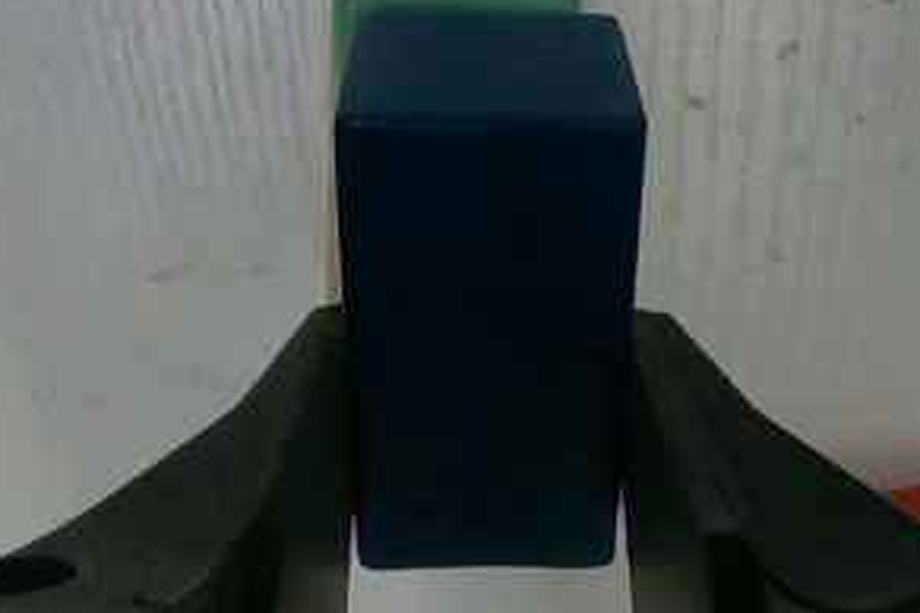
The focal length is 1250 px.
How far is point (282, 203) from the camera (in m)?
0.19
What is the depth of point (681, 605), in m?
0.10
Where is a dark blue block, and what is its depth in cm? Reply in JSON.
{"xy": [491, 134], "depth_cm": 12.2}
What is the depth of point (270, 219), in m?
0.19
